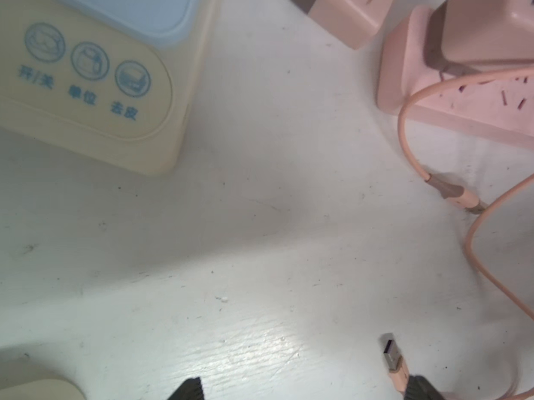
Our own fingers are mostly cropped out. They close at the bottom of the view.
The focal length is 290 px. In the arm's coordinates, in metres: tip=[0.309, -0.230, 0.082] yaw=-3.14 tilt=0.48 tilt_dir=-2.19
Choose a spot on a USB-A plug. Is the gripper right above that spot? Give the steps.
USB-A plug: at (392, 354)
Where the gripper would land: (269, 313)
Offset right in the picture ≈ 0.078 m
Offset up in the picture ≈ -0.032 m
Picture right, in the arm's axes = (cos(yaw), sin(yaw)) = (cos(-3.14), sin(-3.14)) = (-1.000, -0.002)
Picture up, in the arm's axes = (-sin(yaw), cos(yaw)) = (0.002, -1.000)
Move = offset right × picture right + offset up × picture up = 0.078 × (-1.000, -0.002) + (-0.032) × (0.002, -1.000) = (-0.078, 0.032) m
New position = tip + move = (0.309, -0.230) + (-0.078, 0.032) = (0.231, -0.198) m
Length of the move = √((-0.078)² + 0.032²) = 0.084 m
Lined up (within 0.02 m)? 0.084 ≥ 0.02, so no
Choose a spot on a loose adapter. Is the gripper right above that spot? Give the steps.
Loose adapter: at (348, 7)
Where the gripper would land: (269, 313)
Offset right in the picture ≈ 0.033 m
Offset up in the picture ≈ 0.142 m
Picture right, in the arm's axes = (cos(yaw), sin(yaw)) = (cos(-3.14), sin(-3.14)) = (-1.000, -0.002)
Picture up, in the arm's axes = (-sin(yaw), cos(yaw)) = (0.002, -1.000)
Move = offset right × picture right + offset up × picture up = 0.033 × (-1.000, -0.002) + 0.142 × (0.002, -1.000) = (-0.033, -0.142) m
New position = tip + move = (0.309, -0.230) + (-0.033, -0.142) = (0.276, -0.372) m
Length of the move = √((-0.033)² + (-0.142)²) = 0.146 m
Lined up (within 0.02 m)? 0.146 ≥ 0.02, so no
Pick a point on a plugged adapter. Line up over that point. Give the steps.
Plugged adapter: at (514, 16)
Where the gripper would land: (269, 313)
Offset right in the picture ≈ 0.075 m
Offset up in the picture ≈ 0.120 m
Picture right, in the arm's axes = (cos(yaw), sin(yaw)) = (cos(-3.14), sin(-3.14)) = (-1.000, -0.002)
Picture up, in the arm's axes = (-sin(yaw), cos(yaw)) = (0.002, -1.000)
Move = offset right × picture right + offset up × picture up = 0.075 × (-1.000, -0.002) + 0.120 × (0.002, -1.000) = (-0.075, -0.120) m
New position = tip + move = (0.309, -0.230) + (-0.075, -0.120) = (0.234, -0.350) m
Length of the move = √((-0.075)² + (-0.120)²) = 0.142 m
Lined up to begin with (within 0.02 m)? 0.142 ≥ 0.02, so no
